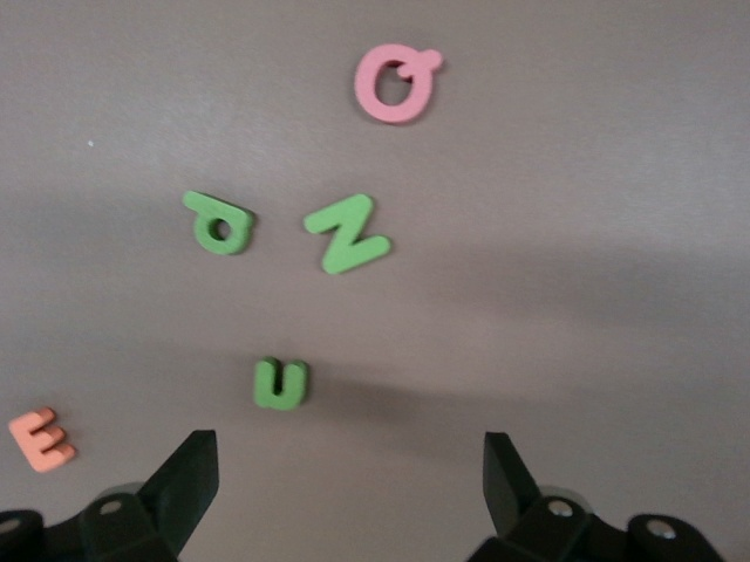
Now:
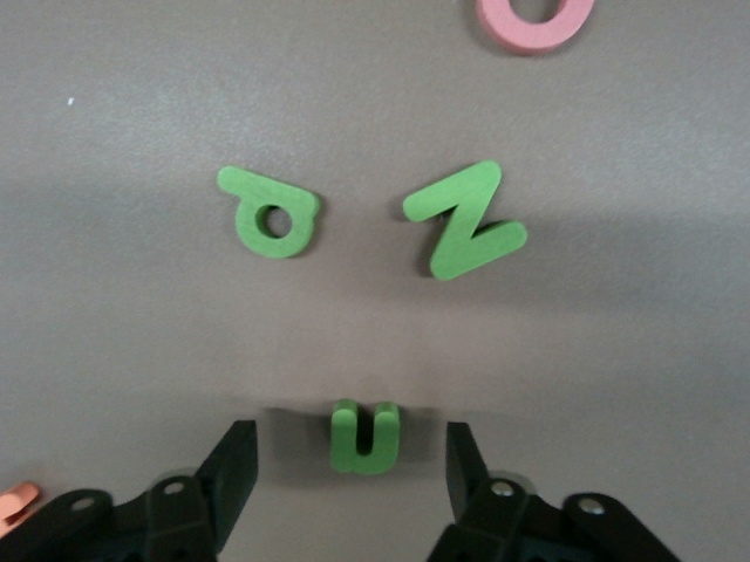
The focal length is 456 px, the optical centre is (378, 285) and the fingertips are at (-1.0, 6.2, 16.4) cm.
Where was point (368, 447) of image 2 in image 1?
[281, 389]
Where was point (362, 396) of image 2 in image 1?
[279, 353]
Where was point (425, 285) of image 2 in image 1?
[322, 276]
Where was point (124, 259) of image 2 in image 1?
[121, 251]
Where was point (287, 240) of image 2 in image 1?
[228, 242]
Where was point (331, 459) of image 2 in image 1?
[255, 397]
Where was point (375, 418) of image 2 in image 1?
[286, 369]
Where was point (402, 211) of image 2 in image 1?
[304, 225]
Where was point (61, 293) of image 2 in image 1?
[77, 273]
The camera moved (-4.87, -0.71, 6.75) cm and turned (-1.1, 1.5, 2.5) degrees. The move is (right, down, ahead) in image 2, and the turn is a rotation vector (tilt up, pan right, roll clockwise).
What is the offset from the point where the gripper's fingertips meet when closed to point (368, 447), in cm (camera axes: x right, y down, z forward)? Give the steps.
Same point in image 1: (281, 389)
Lens distortion: small
Corrected for the turn = (281, 389) rotated by (1.1, -1.5, -2.5) degrees = (273, 385)
Shift in x = 273 - 368 = -95 px
Pixels from centre = 273 - 378 = -105 px
Depth = (focal length * move right - pixels from centre * move ahead) / shift = (456 * (-4.87) - (-105) * 6.75) / (-95) = (-2220.72 - (-708.75)) / (-95) = -1511.97 / (-95) = 15.9 cm
Right of the camera = (x - centre x) * depth / focal length = (368 - 378) * 15.9 / 456 = -0.3 cm
Down from the camera = (y - centre y) * depth / focal length = (447 - 285) * 15.9 / 456 = 5.6 cm
Offset = (right, down, depth) - fingertips = (-0.3, 5.6, 15.9) - (-1.0, 6.2, 16.4) = (0.7, -0.6, -0.5) cm
Would closing now pinch that exact spot? yes
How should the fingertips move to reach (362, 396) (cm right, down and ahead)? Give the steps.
Same point in image 1: (279, 353)
Lens distortion: small
Corrected for the turn = (279, 353) rotated by (1.1, -1.5, -2.5) degrees = (270, 349)
Shift in x = 270 - 362 = -92 px
Pixels from centre = 270 - 378 = -108 px
Depth = (focal length * move right - pixels from centre * move ahead) / shift = (456 * (-4.87) - (-108) * 6.75) / (-92) = (-2220.72 - (-729)) / (-92) = -1491.72 / (-92) = 16.2 cm
Right of the camera = (x - centre x) * depth / focal length = (362 - 378) * 16.2 / 456 = -0.6 cm
Down from the camera = (y - centre y) * depth / focal length = (396 - 285) * 16.2 / 456 = 3.9 cm
Offset = (right, down, depth) - fingertips = (-0.6, 3.9, 16.2) - (-1.0, 6.2, 16.4) = (0.4, -2.3, -0.2) cm
Would closing now pinch that exact spot? no
